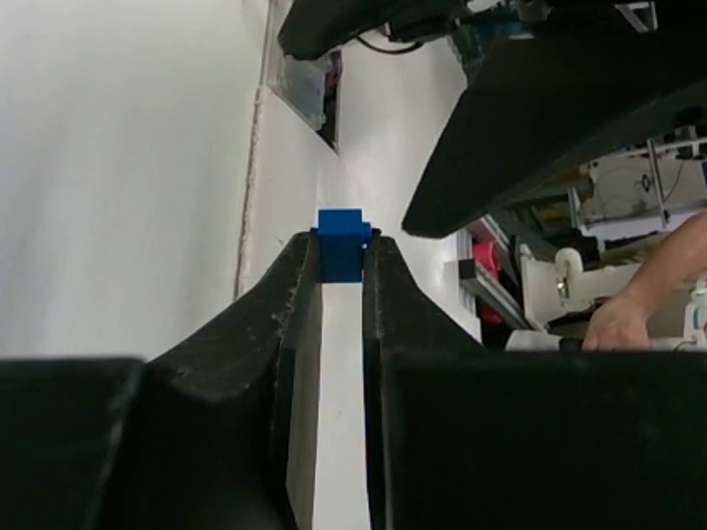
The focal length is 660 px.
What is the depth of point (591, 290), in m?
1.17
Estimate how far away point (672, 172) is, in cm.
332.0
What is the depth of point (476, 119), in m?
0.20
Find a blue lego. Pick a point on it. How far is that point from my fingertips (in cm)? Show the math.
Where the fingertips would meet: at (345, 250), depth ≈ 14.9 cm
Blue lego: at (344, 235), depth ≈ 14.0 cm
Ahead = object depth − fingertip depth = 14.0 − 14.9 = -0.9 cm
Right of the fingertips ≈ 0.0 cm
Down from the fingertips ≈ -0.4 cm
Total distance = √(ahead² + right² + down²) = √((-0.9)² + 0.0² + (-0.4)²) = 1.0 cm
